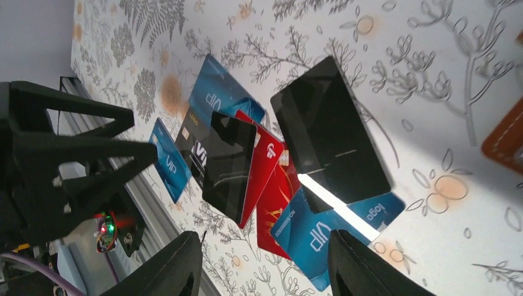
Operator: With two side-by-side cameras at this spot, which would have the bigger pixel offset between views: the black card at x=331, y=149 or the blue card at x=173, y=169?
Robot: the black card
Operator: If the camera fired its flash, would the blue card at x=173, y=169 catch less of that light than the red card at x=282, y=187?
Robot: yes
Operator: Sweeping a vertical line from the image's left edge toward its right, would it reach the blue card at x=173, y=169 before the black card at x=331, y=149?
Robot: yes
Operator: To bring the blue card at x=173, y=169 toward the red card at x=282, y=187, should the gripper drag it rightward in the image?
Robot: yes
